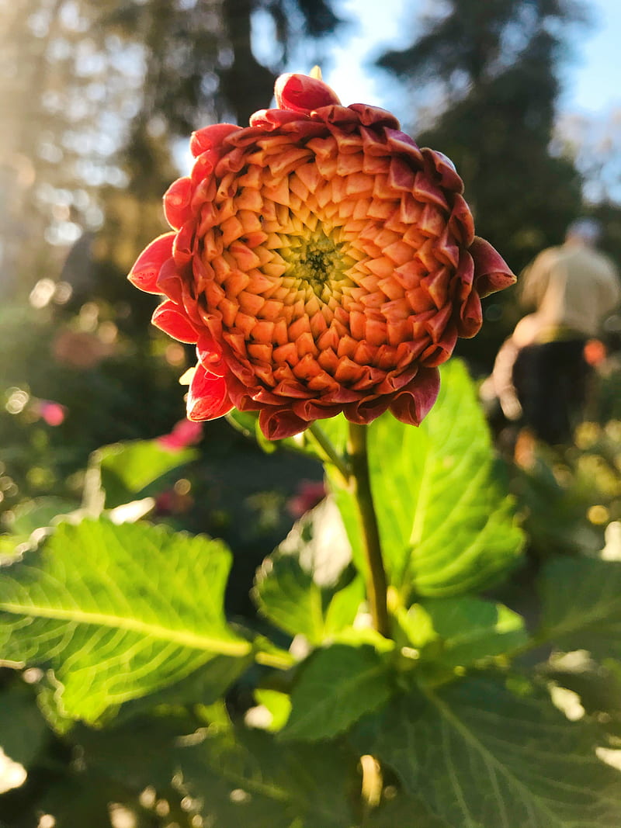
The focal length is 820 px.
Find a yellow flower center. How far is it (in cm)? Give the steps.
Pixel: (315, 261)
Edge pixels: (286, 237), (339, 280)
Apparent size = √((339 − 286)² + (280 − 237)²) = 68 px
True size ≈ 1.7 cm
Depth = focal length × true size ÷ apparent size = 820 × 1.7 ÷ 68 = 20.5 cm
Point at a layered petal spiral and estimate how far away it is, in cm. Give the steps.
Pixel: (318, 263)
Edge pixels: (196, 134), (434, 399)
Apparent size = √((434 − 196)² + (399 − 134)²) = 356 px
True size ≈ 8.5 cm
Depth = focal length × true size ÷ apparent size = 820 × 8.5 ÷ 356 = 19.6 cm
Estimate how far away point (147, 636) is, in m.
0.261
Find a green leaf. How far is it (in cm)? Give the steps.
Pixel: (438, 497)
Edge pixels: (443, 368), (445, 595)
Apparent size = √((445 − 443)² + (595 − 368)²) = 227 px
True size ≈ 7.6 cm
Depth = focal length × true size ÷ apparent size = 820 × 7.6 ÷ 227 = 27.5 cm
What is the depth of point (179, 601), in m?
0.266
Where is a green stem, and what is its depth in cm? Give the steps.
Pixel: (368, 527)
Edge pixels: (355, 424), (383, 634)
Apparent size = √((383 − 355)² + (634 − 424)²) = 212 px
True size ≈ 5.8 cm
Depth = focal length × true size ÷ apparent size = 820 × 5.8 ÷ 212 = 22.4 cm
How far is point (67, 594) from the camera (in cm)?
24.9
